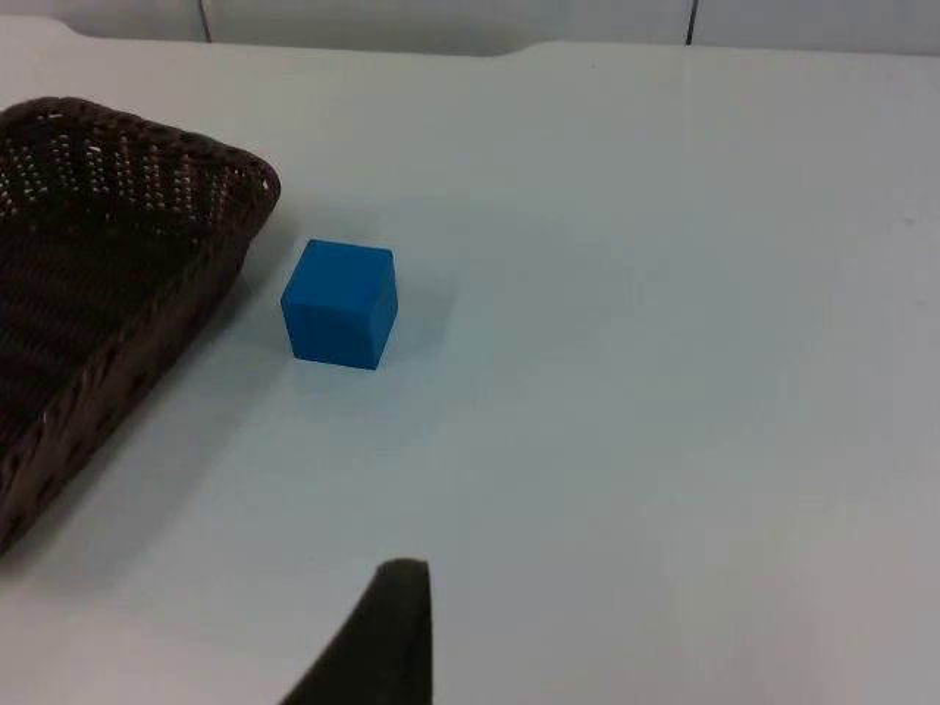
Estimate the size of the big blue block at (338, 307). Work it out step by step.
Real size ≈ 6.8 cm
Edge pixels: (331, 363), (348, 244)
Apparent size = √((348 - 331)² + (363 - 244)²) = 120 px
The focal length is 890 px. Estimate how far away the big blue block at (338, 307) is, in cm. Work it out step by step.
Depth = focal length × real size / apparent size = 890 × 6.8 / 120 = 50.4 cm
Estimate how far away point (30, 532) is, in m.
0.441
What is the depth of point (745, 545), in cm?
42.9
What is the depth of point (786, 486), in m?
0.450
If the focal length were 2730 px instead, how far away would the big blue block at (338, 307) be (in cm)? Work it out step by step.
Depth = focal length × real size / apparent size = 2730 × 6.8 / 120 = 154.7 cm
